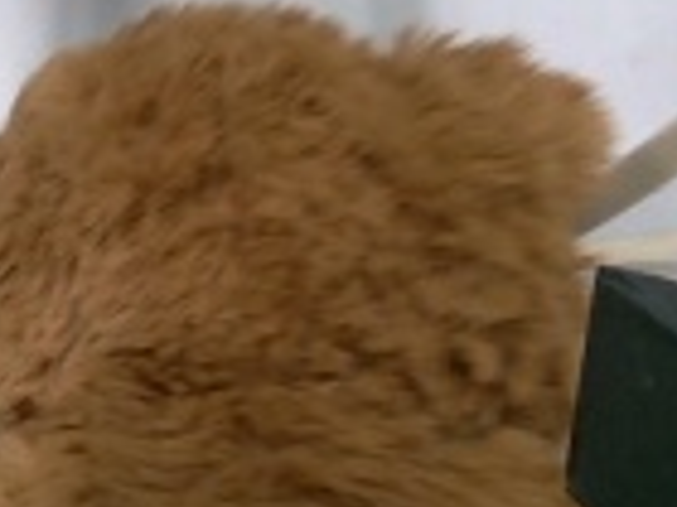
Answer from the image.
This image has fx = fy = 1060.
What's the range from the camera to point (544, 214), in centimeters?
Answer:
20.2cm
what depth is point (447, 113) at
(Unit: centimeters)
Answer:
20.2cm
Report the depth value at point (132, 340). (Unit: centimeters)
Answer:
15.9cm
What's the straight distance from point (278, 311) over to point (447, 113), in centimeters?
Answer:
6.1cm
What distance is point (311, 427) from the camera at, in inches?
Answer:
6.1in
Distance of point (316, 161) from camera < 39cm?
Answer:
yep
